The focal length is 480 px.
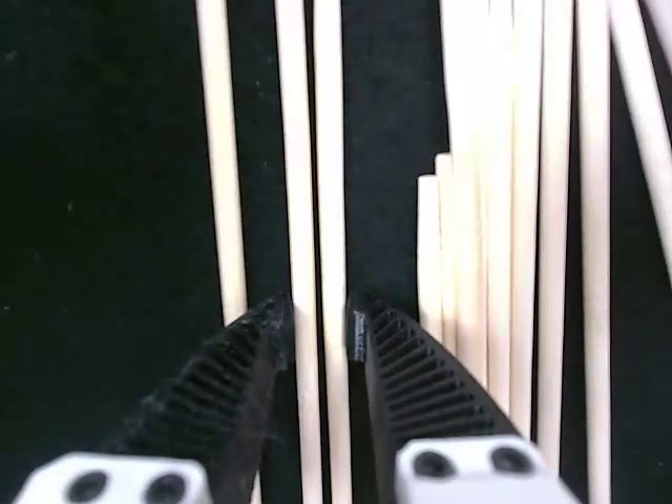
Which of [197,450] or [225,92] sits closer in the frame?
[197,450]

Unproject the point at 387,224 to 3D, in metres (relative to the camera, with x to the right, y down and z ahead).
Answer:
(0.014, -0.005, 0.115)

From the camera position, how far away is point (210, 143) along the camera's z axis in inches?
4.27

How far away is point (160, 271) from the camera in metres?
0.118

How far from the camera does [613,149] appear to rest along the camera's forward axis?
0.360 feet

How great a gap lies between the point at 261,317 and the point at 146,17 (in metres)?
0.070

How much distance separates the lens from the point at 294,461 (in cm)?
13.5

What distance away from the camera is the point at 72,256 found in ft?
0.382

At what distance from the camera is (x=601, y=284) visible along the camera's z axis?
0.118m

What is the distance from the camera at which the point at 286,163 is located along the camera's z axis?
0.362ft

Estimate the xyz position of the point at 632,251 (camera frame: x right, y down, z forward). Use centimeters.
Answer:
(7.4, 0.2, 11.7)

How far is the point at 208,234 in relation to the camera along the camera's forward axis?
0.115m

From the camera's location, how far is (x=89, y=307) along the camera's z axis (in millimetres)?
120

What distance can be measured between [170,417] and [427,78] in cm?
8.7

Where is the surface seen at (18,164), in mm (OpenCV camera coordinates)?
(-72, -19, 110)

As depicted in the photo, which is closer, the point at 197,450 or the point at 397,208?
the point at 197,450

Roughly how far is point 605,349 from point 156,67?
0.419ft

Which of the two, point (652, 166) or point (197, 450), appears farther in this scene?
point (652, 166)

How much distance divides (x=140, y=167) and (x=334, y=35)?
53 mm

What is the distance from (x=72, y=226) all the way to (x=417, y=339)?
0.085 metres
